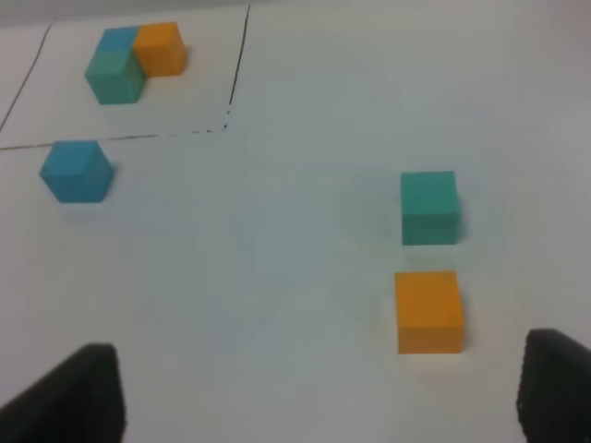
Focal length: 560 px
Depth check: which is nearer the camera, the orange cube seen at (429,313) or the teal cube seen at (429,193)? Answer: orange cube
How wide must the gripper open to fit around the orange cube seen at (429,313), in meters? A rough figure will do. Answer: 0.04
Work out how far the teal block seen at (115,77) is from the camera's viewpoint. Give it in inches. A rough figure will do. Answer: 21
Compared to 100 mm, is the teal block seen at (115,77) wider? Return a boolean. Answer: False
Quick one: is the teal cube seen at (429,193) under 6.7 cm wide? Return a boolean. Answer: True
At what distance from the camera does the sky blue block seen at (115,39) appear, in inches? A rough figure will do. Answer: 22
